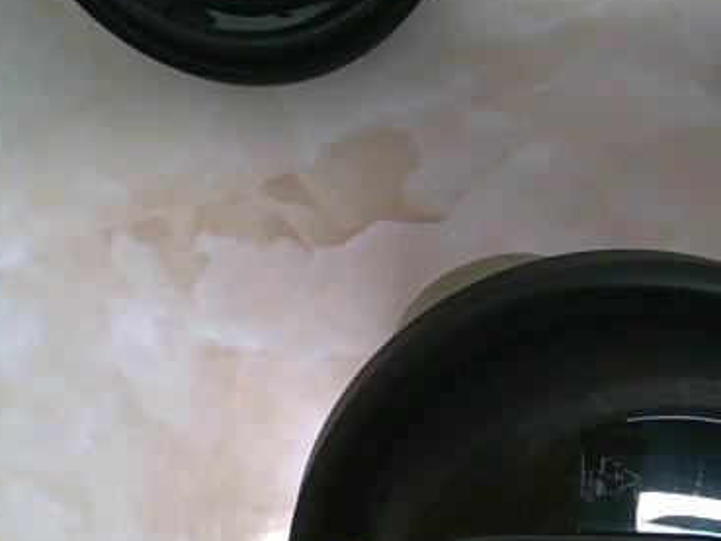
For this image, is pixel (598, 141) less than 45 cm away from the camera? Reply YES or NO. YES
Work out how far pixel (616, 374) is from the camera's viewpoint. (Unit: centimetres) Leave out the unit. 8.0
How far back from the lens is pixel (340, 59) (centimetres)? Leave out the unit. 16.4
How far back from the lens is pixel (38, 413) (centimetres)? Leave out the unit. 21.1
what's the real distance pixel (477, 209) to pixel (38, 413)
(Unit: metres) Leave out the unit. 0.131
